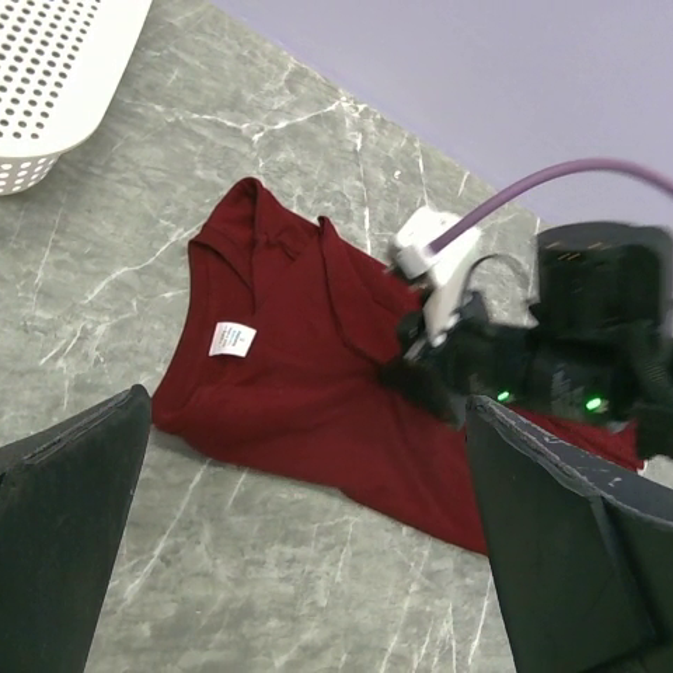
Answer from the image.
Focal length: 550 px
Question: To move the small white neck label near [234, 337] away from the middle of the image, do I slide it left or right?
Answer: Left

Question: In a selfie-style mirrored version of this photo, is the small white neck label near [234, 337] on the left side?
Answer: No

